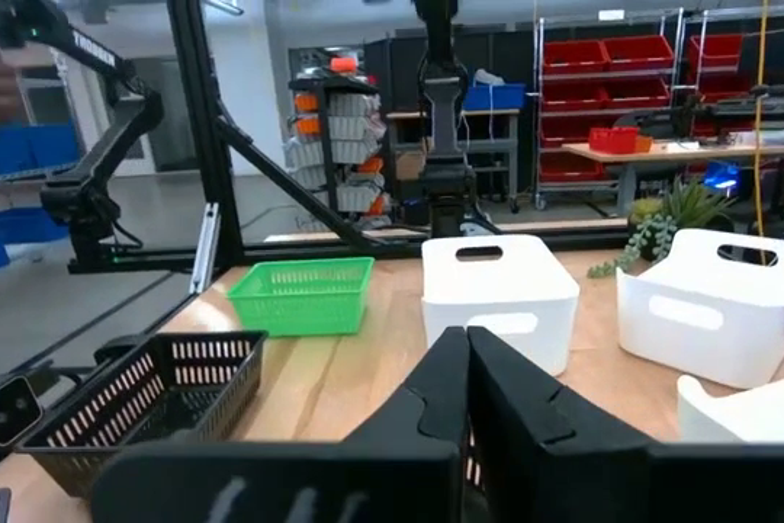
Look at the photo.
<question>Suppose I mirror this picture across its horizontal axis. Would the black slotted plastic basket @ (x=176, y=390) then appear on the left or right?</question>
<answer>left</answer>
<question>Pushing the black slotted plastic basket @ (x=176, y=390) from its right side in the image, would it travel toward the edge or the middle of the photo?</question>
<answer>the edge</answer>
